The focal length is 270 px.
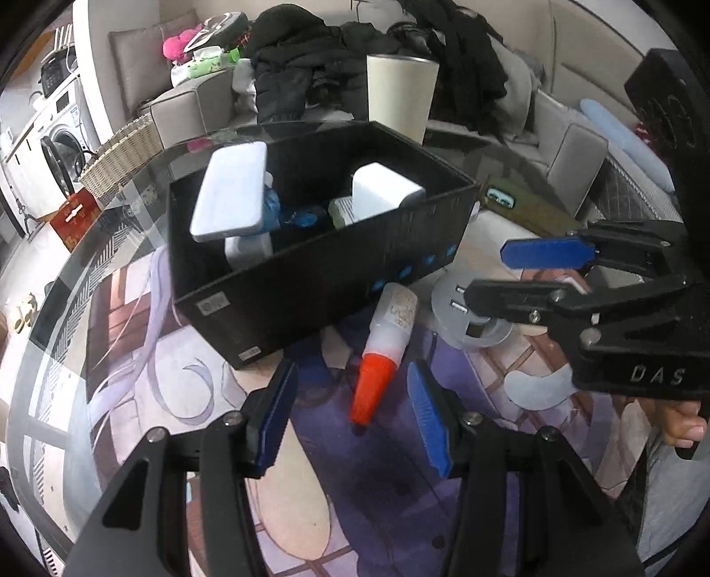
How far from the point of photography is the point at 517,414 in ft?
0.444

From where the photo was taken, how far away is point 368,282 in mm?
158

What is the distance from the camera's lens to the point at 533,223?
229 mm

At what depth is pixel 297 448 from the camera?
0.128 m

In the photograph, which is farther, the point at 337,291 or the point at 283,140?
the point at 283,140

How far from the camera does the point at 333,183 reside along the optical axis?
22.5 centimetres

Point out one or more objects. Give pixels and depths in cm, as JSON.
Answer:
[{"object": "printed mat", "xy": [377, 511], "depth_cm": 10.8}, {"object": "white power bank", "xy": [231, 191], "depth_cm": 13.5}, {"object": "black box", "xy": [311, 266], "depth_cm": 12.2}, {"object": "green case", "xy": [524, 209], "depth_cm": 24.0}, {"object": "white charger", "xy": [386, 191], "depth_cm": 15.6}, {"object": "cream tumbler", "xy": [400, 98], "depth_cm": 24.3}]

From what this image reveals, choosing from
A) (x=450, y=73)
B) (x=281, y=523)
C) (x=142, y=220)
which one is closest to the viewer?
(x=281, y=523)

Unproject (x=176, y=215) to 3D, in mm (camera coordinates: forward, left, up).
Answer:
(138, 109, 49)

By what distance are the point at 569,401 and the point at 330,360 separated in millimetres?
170

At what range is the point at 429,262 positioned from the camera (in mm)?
182

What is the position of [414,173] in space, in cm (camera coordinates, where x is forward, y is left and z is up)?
(18.7, -4.6, 9.2)

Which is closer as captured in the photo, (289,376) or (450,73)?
(289,376)

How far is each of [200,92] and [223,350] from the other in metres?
0.752

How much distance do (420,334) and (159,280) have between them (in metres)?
0.214

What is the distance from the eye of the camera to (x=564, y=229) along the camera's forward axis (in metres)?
0.227

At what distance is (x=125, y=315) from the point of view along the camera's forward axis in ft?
0.559

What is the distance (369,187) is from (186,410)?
0.594ft
